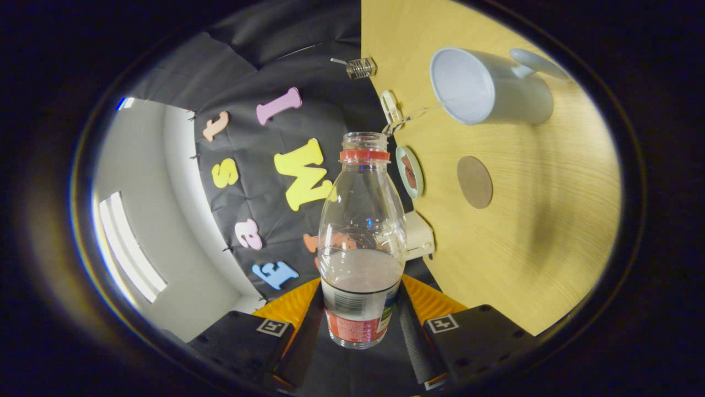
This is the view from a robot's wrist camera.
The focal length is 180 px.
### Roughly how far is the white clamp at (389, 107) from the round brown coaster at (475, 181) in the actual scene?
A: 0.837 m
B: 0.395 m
B

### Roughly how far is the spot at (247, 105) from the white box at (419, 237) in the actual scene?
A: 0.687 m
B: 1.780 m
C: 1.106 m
C

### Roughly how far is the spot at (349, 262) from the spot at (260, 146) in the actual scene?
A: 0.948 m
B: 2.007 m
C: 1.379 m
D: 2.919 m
A

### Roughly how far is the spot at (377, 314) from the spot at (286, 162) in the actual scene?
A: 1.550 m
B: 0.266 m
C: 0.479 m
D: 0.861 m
D

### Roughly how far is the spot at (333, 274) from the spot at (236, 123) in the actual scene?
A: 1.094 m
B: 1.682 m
A

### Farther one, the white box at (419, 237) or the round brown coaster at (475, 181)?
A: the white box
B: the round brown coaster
A

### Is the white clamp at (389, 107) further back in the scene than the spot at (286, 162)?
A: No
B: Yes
A

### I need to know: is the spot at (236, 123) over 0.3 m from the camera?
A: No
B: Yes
B

